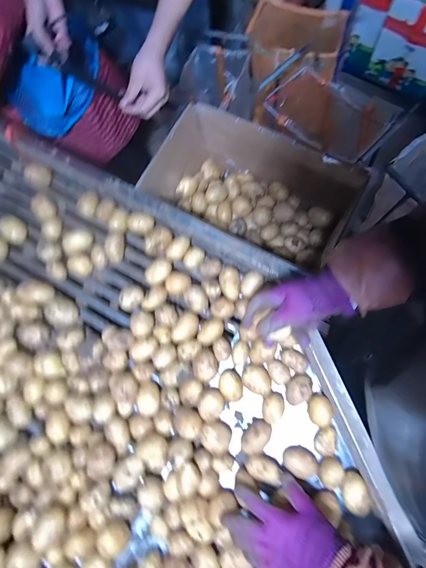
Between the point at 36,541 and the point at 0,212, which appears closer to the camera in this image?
the point at 36,541

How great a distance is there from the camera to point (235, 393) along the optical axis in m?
0.51

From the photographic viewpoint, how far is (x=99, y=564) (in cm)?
44.7

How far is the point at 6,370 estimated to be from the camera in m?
0.53

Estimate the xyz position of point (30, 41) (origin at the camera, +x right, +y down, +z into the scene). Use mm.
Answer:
(-363, -482, 589)

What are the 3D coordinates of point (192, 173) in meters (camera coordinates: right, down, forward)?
(-0.053, -0.285, 0.766)

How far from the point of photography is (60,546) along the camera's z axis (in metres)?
0.45

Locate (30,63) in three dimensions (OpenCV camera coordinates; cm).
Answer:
(-41.0, -49.6, 66.6)

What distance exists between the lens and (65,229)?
62.3cm

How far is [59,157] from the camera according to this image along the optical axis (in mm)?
615

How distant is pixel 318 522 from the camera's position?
398mm

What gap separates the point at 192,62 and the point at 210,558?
116.4cm

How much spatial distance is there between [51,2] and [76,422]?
31.40 inches

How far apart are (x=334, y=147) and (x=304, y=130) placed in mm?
132

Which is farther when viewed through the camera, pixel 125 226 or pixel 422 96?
pixel 422 96

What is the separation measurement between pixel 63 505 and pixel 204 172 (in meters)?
0.73

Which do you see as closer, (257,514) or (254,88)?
(257,514)

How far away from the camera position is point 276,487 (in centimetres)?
48.4

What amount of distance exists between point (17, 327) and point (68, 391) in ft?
0.52

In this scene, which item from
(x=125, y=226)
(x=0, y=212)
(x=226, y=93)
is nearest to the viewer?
(x=125, y=226)

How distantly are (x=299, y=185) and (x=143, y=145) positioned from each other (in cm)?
96.0

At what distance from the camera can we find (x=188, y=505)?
440mm

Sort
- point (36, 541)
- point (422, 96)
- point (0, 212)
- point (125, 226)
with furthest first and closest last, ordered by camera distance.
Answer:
point (422, 96), point (0, 212), point (125, 226), point (36, 541)
